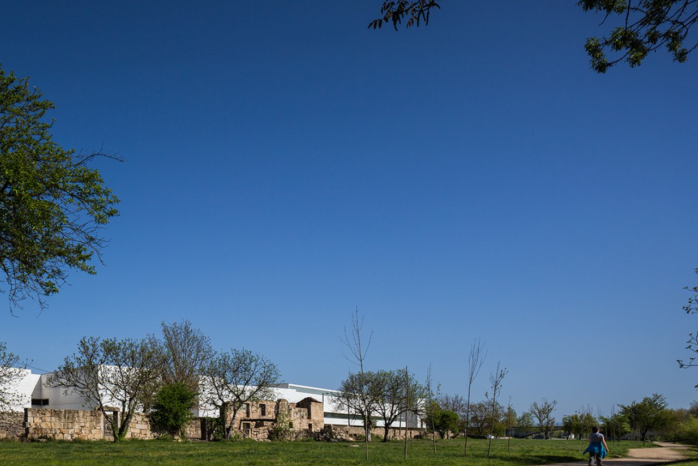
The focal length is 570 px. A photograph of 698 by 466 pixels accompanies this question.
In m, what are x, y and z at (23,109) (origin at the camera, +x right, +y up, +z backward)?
(-6.70, 2.54, -12.13)

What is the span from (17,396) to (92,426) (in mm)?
18302

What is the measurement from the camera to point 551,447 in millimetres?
38087

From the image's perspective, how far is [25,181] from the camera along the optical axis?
414 inches

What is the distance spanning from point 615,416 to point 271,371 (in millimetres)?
40470

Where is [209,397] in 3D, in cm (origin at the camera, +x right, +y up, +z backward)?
(-1114, -1322, -4622)

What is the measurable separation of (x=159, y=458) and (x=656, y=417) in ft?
195

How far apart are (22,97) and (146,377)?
28.5 meters

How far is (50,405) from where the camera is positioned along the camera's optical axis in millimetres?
60436

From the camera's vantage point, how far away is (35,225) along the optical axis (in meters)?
10.9

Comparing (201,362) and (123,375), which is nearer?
(123,375)

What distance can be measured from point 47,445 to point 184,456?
34.1 ft

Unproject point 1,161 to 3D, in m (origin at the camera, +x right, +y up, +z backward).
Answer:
(-6.17, 1.26, -10.50)

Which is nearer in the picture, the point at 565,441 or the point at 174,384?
the point at 174,384

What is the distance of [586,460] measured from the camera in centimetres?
2547

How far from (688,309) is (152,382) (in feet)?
106

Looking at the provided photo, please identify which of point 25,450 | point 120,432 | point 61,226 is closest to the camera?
point 61,226

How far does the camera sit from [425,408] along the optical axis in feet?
167

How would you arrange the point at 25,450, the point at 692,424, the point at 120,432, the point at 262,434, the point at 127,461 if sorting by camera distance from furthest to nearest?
the point at 692,424, the point at 262,434, the point at 120,432, the point at 25,450, the point at 127,461

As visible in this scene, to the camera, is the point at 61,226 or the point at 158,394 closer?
the point at 61,226

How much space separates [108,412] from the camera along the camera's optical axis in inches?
1577

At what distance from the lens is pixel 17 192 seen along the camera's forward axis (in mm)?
10433

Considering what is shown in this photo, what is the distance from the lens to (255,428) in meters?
44.5
